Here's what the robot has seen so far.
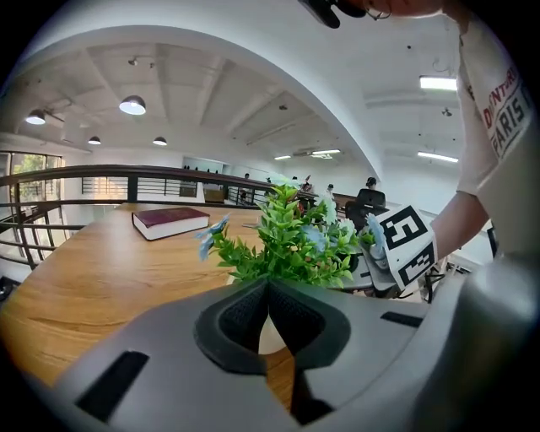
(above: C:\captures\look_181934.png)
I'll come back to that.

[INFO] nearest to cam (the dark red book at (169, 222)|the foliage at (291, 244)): The foliage
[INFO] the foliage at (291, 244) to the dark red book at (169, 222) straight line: 13.2 inches
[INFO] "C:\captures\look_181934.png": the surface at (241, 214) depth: 30.0 inches
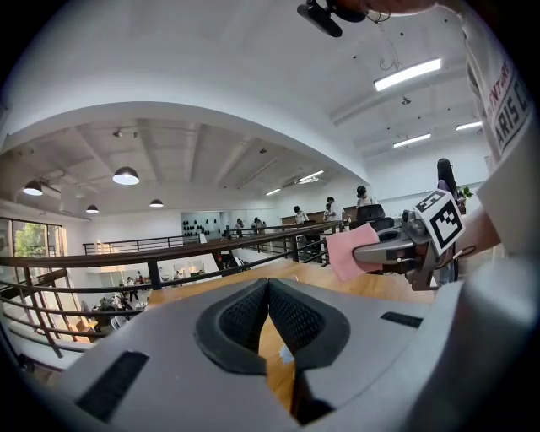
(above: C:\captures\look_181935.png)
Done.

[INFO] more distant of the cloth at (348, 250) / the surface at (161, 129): The surface at (161, 129)
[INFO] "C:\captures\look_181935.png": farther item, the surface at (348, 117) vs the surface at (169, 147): The surface at (169, 147)
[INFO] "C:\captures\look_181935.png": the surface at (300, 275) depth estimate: 27.4 inches
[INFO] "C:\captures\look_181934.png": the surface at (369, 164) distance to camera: 102.6 inches
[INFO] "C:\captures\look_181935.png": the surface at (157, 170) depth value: 148.1 inches
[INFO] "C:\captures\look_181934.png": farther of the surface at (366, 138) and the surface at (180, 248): The surface at (366, 138)
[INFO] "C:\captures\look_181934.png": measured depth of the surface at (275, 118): 142.1 inches
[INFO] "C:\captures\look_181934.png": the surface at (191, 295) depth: 6.2 inches
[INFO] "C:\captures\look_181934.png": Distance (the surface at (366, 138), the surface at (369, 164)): 30.6 inches
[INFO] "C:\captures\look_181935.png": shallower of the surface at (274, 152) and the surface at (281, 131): The surface at (281, 131)
